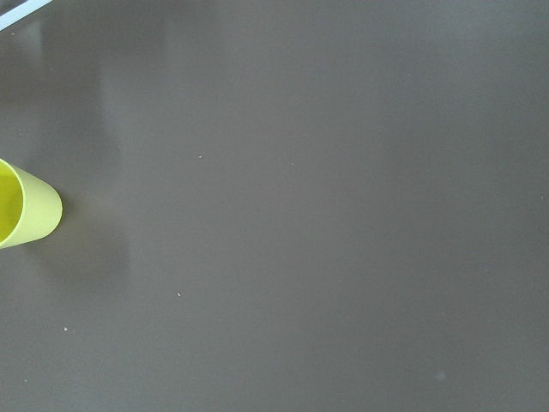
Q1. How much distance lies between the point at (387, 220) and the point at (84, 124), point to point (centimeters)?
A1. about 31 centimetres

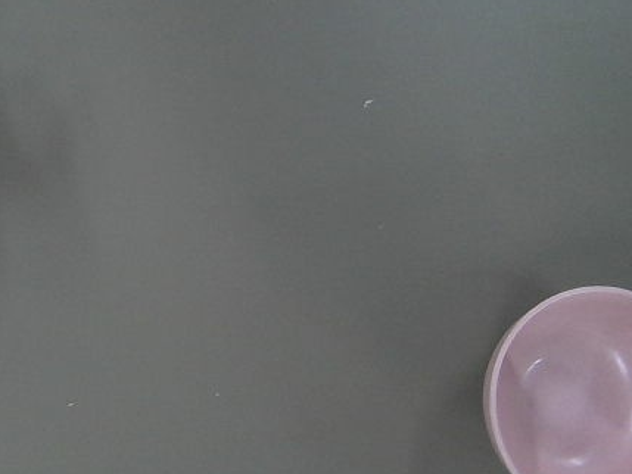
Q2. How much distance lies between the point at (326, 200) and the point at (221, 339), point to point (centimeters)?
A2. about 11 centimetres

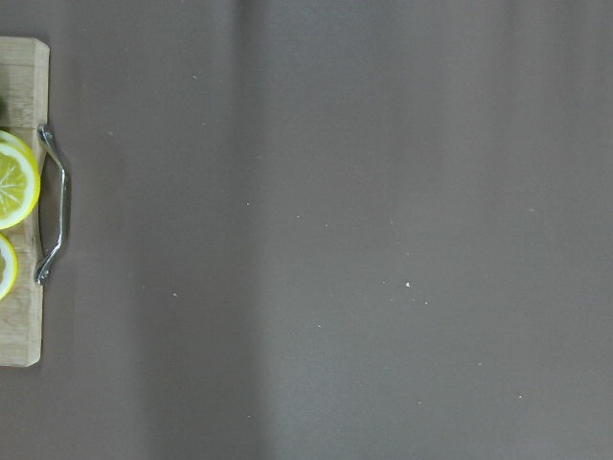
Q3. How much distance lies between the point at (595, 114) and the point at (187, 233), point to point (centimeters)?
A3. about 32 centimetres

